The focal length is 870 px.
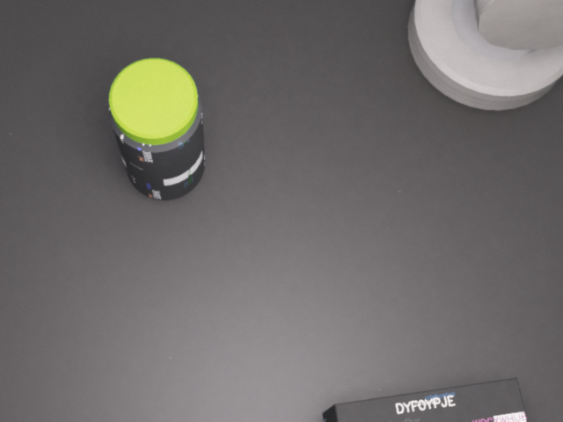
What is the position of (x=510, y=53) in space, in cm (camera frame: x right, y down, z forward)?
(17.6, -12.2, 67.7)

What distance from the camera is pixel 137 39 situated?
2.341ft

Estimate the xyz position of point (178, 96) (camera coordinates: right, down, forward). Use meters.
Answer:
(-0.067, -0.074, 0.562)

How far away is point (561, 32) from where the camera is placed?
2.018ft

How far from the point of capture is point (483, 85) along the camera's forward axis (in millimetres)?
681

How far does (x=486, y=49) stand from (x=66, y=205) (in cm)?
34.6

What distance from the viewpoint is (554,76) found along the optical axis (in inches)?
27.11

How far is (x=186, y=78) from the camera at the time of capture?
1.857 feet

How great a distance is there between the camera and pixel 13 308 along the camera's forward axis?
0.641 m

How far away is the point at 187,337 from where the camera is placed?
0.643 metres

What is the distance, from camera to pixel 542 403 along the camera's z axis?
64.5 cm

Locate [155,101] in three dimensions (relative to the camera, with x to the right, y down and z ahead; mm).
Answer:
(-81, -71, 560)

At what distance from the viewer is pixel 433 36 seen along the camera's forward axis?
2.267 feet

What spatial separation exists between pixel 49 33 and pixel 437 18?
1.031 feet

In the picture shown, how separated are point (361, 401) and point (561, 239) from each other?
0.751 feet

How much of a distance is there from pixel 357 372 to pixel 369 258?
88 millimetres

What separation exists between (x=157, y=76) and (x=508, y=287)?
0.311m

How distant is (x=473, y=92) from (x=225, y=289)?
247 millimetres
